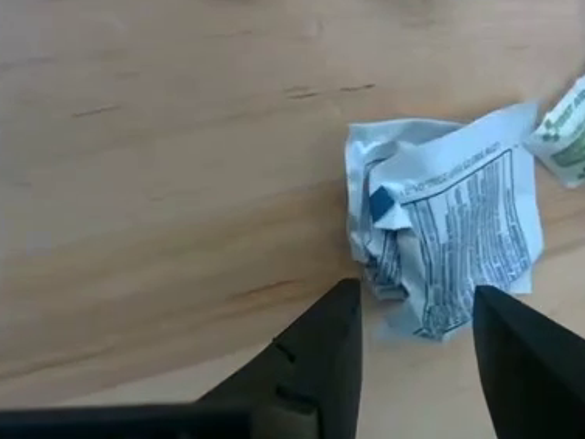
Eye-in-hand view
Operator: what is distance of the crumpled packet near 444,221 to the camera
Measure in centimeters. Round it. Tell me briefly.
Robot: The camera is separated from the crumpled packet near 444,221 by 10 centimeters.
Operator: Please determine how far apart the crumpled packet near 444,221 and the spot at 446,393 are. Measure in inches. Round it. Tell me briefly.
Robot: As the crow flies, the crumpled packet near 444,221 to the spot at 446,393 is 2 inches.
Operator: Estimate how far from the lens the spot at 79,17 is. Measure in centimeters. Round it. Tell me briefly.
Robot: The camera sees the spot at 79,17 at a depth of 9 centimeters.
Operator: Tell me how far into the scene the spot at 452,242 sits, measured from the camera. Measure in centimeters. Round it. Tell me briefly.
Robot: The spot at 452,242 sits 10 centimeters from the camera.
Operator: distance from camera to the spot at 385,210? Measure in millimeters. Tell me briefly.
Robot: The range from the camera to the spot at 385,210 is 98 millimeters.
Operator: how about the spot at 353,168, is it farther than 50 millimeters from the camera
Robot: yes
